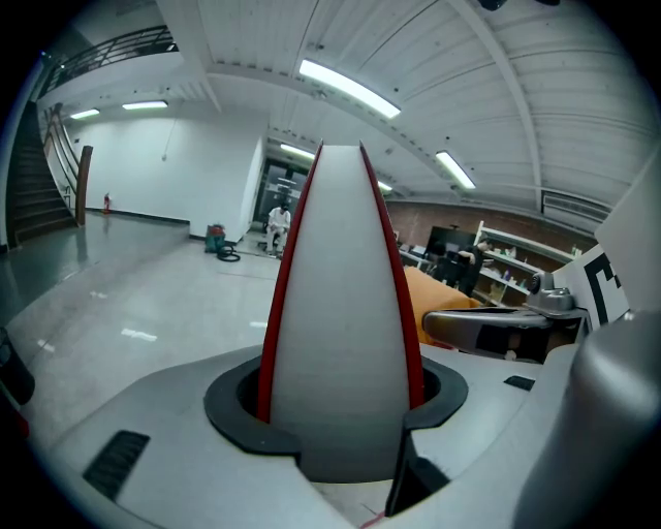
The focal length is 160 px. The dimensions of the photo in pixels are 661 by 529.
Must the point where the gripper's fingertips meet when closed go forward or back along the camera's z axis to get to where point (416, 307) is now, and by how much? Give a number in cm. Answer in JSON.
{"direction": "forward", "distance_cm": 36.0}

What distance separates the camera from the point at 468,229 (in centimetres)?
317.9

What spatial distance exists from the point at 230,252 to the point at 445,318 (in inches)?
111.64

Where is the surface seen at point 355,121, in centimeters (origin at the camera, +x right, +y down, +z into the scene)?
(37.8, -247.9, 215.4)

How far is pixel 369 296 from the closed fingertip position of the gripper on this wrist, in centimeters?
6.4

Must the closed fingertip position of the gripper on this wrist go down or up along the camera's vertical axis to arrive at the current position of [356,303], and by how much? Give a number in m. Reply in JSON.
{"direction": "up", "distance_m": 0.038}

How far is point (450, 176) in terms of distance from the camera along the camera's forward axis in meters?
2.63

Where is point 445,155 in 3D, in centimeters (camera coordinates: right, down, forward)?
(164.3, -159.7, 174.0)

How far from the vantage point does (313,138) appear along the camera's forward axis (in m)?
3.13

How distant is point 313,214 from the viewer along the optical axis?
90 millimetres

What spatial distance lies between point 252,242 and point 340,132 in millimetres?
3043

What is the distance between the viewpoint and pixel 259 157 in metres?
3.09

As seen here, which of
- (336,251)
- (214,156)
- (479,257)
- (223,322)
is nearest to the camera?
(336,251)

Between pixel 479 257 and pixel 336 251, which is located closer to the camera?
pixel 336 251

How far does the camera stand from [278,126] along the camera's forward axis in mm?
2754

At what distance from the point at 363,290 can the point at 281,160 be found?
5620 millimetres

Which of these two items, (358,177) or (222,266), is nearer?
(358,177)

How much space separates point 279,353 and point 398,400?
4.4cm

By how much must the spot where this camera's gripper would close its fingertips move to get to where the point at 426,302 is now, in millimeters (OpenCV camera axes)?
(291, 72, 350)

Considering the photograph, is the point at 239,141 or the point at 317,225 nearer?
the point at 317,225

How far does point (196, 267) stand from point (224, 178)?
71.98 inches

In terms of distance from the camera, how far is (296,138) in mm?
3160

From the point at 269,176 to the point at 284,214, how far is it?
100.57 inches

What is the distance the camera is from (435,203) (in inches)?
156.93

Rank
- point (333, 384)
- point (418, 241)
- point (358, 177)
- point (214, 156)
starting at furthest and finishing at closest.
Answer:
1. point (418, 241)
2. point (214, 156)
3. point (358, 177)
4. point (333, 384)

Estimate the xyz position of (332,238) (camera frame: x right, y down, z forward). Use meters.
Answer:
(-0.001, -0.013, 0.078)

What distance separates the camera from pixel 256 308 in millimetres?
1371
